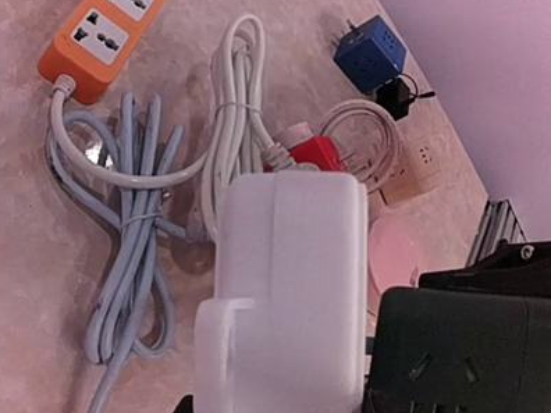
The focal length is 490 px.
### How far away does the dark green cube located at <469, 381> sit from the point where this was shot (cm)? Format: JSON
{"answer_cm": 12.3}

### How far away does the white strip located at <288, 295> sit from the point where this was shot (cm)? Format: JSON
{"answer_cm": 9.1}

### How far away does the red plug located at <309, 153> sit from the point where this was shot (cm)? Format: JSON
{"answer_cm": 34.1}

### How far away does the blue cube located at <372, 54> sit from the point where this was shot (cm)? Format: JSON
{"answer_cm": 52.8}

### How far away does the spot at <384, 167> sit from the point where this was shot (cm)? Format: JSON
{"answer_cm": 45.1}

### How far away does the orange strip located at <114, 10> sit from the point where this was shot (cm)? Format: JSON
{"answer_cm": 31.0}

